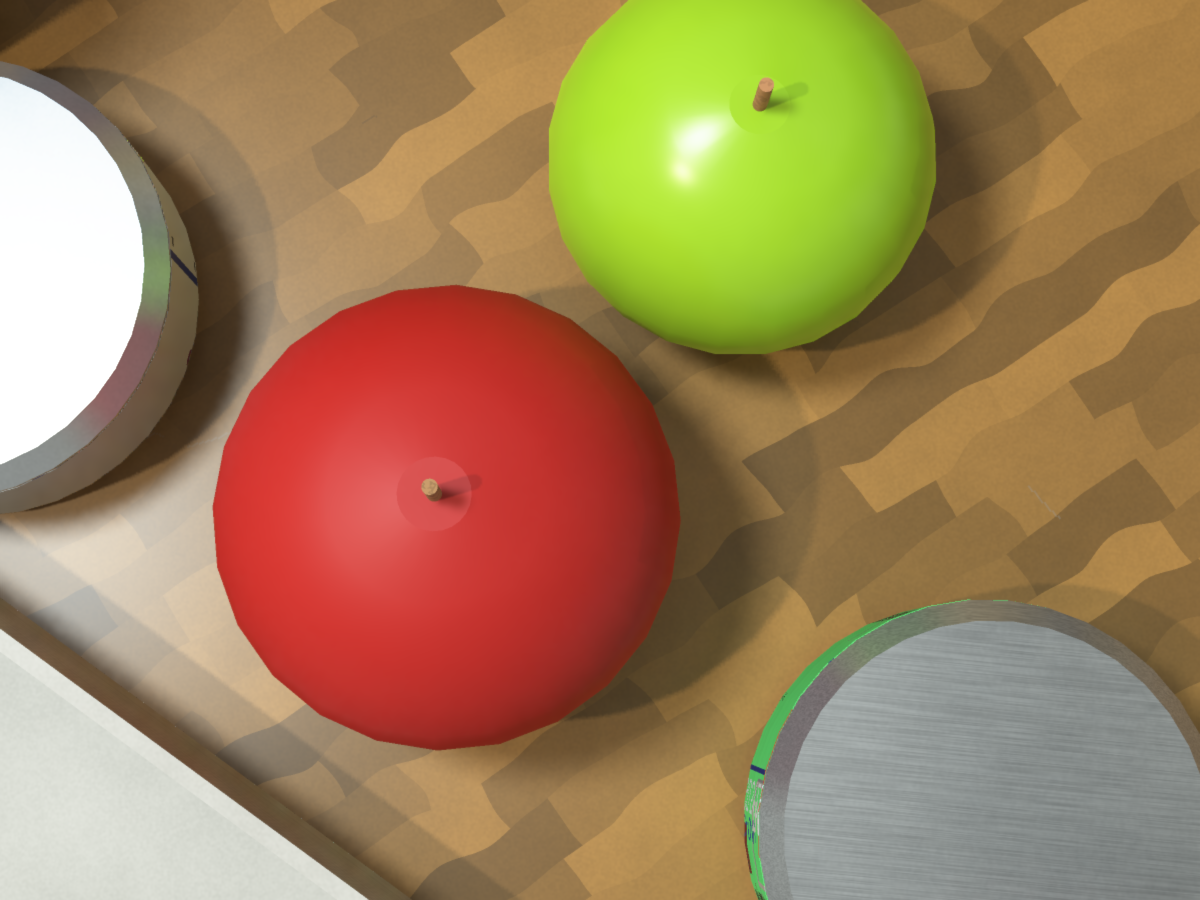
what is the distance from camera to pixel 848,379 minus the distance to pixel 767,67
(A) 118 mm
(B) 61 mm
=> (B) 61 mm
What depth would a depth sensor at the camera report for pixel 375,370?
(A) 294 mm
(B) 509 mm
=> (A) 294 mm
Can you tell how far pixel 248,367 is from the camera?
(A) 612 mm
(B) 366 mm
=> (B) 366 mm
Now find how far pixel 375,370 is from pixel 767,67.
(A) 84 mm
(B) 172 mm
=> (A) 84 mm
